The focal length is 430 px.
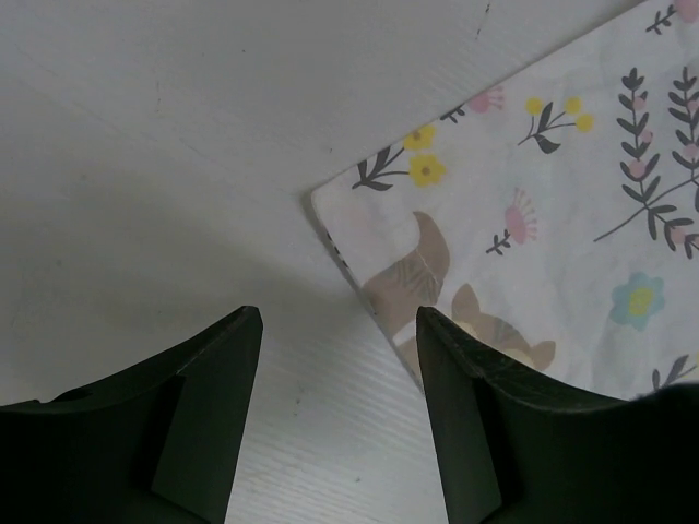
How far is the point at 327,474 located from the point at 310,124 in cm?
13.6

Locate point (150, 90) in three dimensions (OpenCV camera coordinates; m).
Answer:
(-0.070, -0.061, 0.146)

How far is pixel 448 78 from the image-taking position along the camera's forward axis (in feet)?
0.54

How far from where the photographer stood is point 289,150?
6.14 inches

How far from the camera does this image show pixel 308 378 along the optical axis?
0.542ft

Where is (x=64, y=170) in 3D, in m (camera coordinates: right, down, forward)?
(-0.097, -0.033, 0.143)

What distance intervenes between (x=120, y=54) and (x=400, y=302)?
5.22 inches

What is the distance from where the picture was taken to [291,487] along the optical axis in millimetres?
169

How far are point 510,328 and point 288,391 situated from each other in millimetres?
95

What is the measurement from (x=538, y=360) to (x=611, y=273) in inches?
2.00

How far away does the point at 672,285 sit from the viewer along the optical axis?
195 mm

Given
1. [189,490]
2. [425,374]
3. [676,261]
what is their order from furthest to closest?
[676,261] → [425,374] → [189,490]

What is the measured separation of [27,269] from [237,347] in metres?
0.08

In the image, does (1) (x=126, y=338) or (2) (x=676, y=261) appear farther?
(2) (x=676, y=261)

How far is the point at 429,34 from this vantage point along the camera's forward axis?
16.3cm

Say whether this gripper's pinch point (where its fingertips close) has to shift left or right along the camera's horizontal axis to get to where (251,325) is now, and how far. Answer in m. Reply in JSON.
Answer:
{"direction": "left", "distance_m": 0.028}

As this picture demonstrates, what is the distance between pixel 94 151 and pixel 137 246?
0.04m

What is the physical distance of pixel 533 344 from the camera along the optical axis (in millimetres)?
183

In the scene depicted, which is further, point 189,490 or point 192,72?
point 192,72

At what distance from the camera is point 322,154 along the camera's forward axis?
15.8 centimetres

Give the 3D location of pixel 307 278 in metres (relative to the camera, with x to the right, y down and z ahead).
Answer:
(-0.017, 0.004, 0.162)

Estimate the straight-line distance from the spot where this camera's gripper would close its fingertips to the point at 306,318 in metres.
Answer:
0.02

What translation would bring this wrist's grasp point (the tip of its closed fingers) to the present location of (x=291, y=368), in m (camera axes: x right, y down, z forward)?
(-0.018, 0.022, 0.014)

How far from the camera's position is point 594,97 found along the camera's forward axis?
179 millimetres

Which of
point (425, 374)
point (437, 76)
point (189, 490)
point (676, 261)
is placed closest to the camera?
point (189, 490)

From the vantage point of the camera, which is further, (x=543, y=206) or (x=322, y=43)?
(x=543, y=206)

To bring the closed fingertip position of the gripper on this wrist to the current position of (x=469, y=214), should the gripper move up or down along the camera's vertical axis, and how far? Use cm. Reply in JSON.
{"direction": "up", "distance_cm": 3.8}
